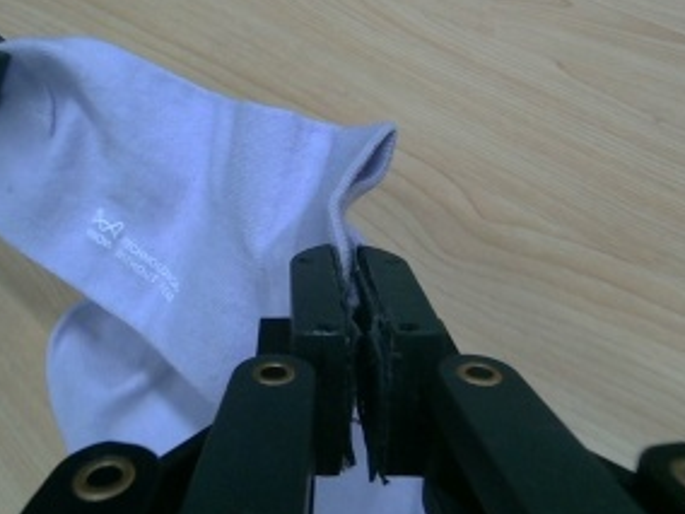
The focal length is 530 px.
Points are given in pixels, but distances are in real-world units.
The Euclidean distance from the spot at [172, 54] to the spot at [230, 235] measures 21.0 centimetres.
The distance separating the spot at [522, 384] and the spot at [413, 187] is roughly 18.1 centimetres.
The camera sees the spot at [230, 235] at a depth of 14.4 centimetres.
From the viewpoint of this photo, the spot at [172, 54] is 30.5 centimetres away.
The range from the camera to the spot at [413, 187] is 24.4 centimetres.
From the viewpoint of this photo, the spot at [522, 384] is 7.0 centimetres away.
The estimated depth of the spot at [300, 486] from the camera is 5.1 centimetres.
